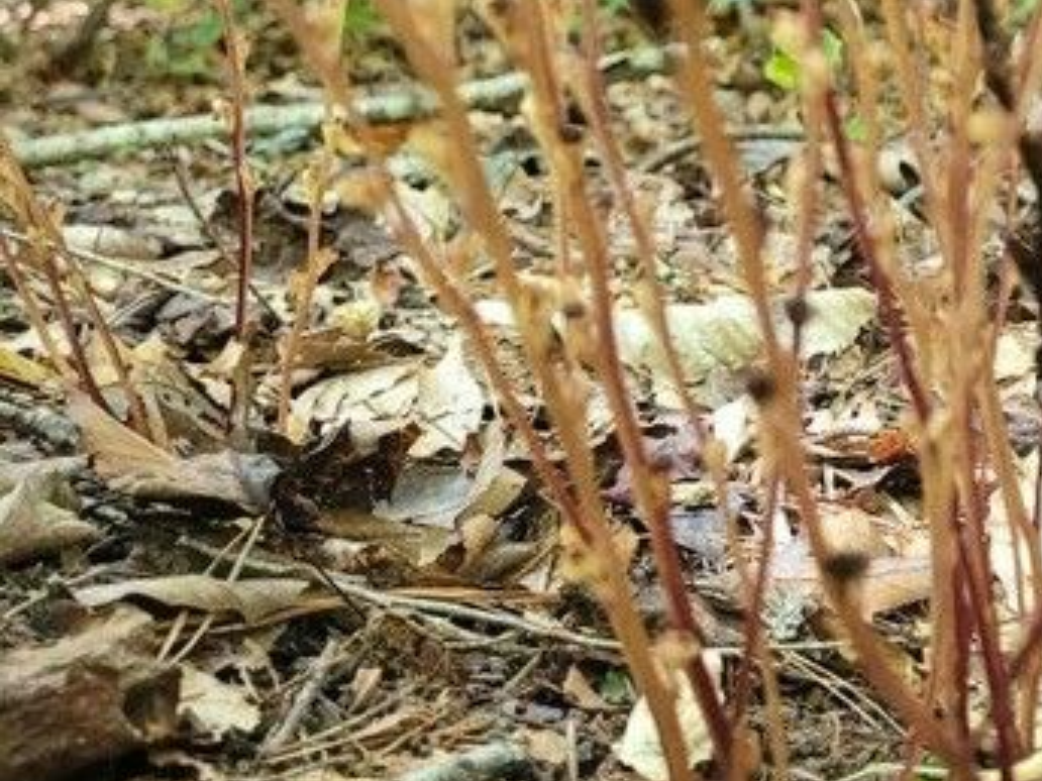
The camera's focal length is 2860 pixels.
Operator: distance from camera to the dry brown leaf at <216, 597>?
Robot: approx. 549mm
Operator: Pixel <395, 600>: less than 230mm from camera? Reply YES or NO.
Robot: NO
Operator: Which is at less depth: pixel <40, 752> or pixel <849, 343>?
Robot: pixel <40, 752>
